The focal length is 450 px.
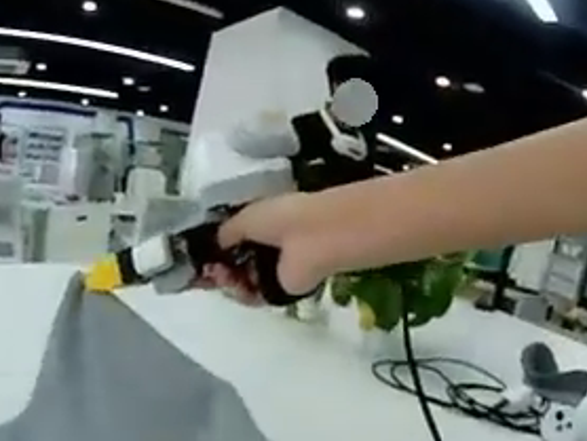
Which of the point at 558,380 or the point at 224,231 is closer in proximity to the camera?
the point at 224,231

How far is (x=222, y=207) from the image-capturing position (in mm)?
312

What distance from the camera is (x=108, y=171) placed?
3450 mm

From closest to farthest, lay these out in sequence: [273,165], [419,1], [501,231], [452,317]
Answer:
[501,231] < [273,165] < [452,317] < [419,1]

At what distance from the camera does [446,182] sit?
0.786ft

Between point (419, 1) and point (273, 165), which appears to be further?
point (419, 1)

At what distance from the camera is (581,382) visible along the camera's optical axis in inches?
25.27

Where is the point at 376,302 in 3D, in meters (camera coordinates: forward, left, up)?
(0.729, -0.139, -0.135)

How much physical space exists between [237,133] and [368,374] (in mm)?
499

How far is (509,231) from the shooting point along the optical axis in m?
0.228

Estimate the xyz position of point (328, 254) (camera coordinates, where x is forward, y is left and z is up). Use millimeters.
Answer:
(272, -21, -20)

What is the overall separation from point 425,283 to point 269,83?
2.911 meters

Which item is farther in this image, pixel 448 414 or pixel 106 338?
pixel 448 414

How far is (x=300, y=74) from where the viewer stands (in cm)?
351.2

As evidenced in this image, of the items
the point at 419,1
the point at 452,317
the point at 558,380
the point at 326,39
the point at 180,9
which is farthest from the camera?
the point at 180,9

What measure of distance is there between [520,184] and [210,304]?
2.534 feet

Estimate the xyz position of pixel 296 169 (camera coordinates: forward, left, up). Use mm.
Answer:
(333, -2, 38)

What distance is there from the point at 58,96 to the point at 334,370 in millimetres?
6270

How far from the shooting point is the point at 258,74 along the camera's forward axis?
346.4 centimetres

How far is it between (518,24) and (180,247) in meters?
3.816

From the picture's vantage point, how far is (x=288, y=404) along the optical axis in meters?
0.516

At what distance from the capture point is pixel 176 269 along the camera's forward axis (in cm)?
31.8

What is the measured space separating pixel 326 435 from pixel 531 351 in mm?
558
